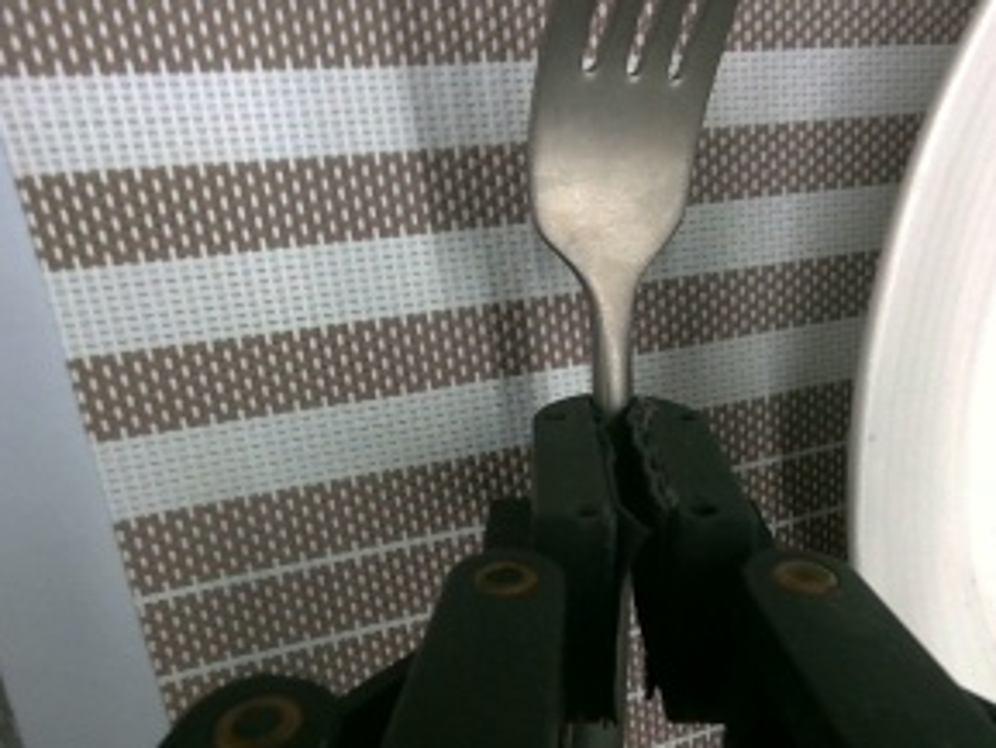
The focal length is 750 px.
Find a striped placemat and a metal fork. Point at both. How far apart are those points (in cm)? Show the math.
Striped placemat: at (301, 346), depth ≈ 10.5 cm
Metal fork: at (622, 163), depth ≈ 8.4 cm
Gap in the image plane ≈ 4.7 cm
Depth gap = 10.5 - 8.4 = 2.1 cm
Distance = sqrt(gap in the image plane^2 + depth gap^2) = sqrt(4.7^2 + 2.1^2) = 5.1 cm
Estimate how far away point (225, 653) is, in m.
0.110
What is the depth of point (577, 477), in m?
0.081
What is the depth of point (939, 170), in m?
0.092
